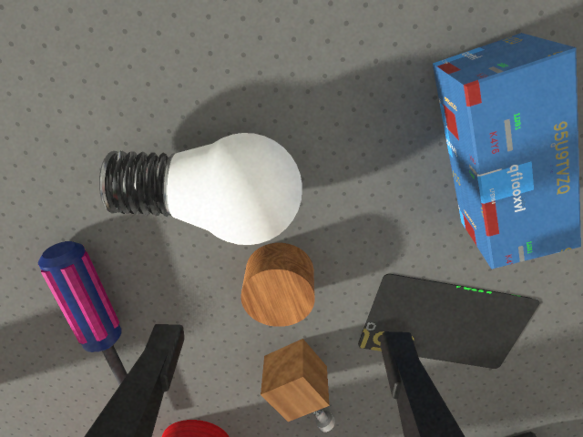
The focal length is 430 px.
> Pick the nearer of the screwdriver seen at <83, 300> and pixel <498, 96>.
pixel <498, 96>
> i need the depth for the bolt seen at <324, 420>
26.7 cm
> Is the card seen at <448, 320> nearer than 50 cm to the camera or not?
yes
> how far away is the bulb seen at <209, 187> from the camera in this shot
15.4 cm
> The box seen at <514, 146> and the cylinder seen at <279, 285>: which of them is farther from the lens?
the cylinder
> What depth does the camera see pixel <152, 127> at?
18.4 cm
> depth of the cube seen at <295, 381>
22.3 cm
